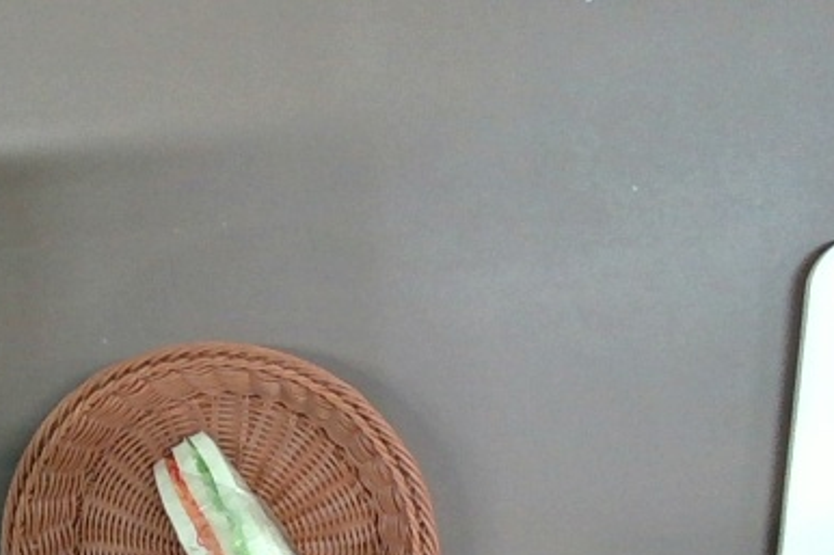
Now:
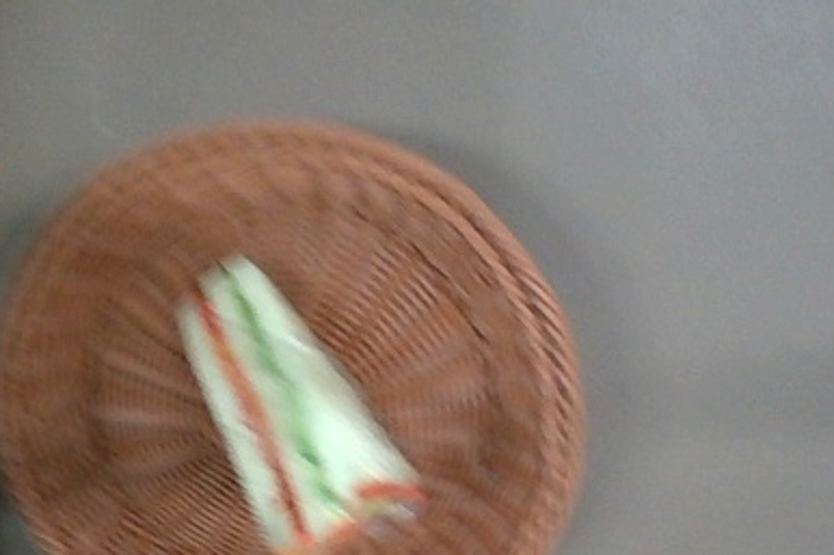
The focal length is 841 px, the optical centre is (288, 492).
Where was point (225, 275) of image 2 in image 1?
[187, 442]
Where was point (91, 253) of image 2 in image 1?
[90, 425]
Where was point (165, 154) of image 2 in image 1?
[150, 360]
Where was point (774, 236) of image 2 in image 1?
[560, 429]
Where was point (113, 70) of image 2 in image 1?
[114, 303]
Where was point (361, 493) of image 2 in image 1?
out of view
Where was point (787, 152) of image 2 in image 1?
[562, 376]
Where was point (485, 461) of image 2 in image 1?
out of view
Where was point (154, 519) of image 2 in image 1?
out of view
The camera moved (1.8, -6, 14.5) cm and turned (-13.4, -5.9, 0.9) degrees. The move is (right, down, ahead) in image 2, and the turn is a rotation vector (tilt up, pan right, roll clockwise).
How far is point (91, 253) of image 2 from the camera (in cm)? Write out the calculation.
Same point in image 1: (90, 425)
Lens distortion: small
Corrected for the turn = (90, 425) rotated by (13.4, 5.9, -0.9) degrees = (170, 225)
Disparity in x = 170 - 91 = 79 px
Pixels from centre = 170 - 288 = -118 px
Depth = (focal length * move right - pixels from centre * move ahead) / disparity = (841 * 1.8 - (-118) * 14.5) / 79 = (1513.8 - (-1711)) / 79 = 3224.8 / 79 = 40.8 cm
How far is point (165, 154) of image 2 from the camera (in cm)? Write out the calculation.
Same point in image 1: (150, 360)
Lens distortion: small
Corrected for the turn = (150, 360) rotated by (13.4, 5.9, -0.9) degrees = (228, 151)
Disparity in x = 228 - 165 = 63 px
Pixels from centre = 228 - 288 = -60 px
Depth = (focal length * move right - pixels from centre * move ahead) / disparity = (841 * 1.8 - (-60) * 14.5) / 63 = (1513.8 - (-870)) / 63 = 2383.8 / 63 = 37.8 cm
